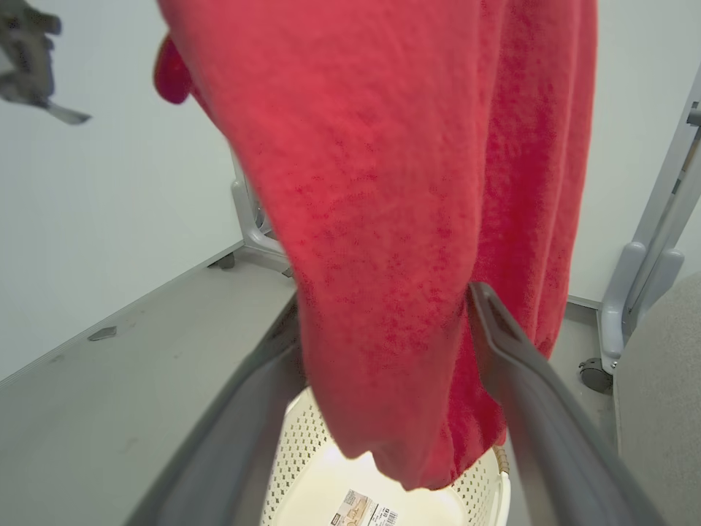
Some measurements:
<question>I'd like the distance from the camera to the cream perforated basket located at (305, 467). Answer in cm.</question>
<answer>54.6 centimetres</answer>
<question>By what amount is point (604, 254) deeper than point (1, 140)? Answer in cm.</question>
<answer>13.8 centimetres</answer>
<question>Check if point (163, 269) is closer to camera than point (283, 341).</question>
<answer>no</answer>
<question>Can you tell how far point (56, 282) is from the camera? Answer in cm.</question>
<answer>68.0 centimetres</answer>
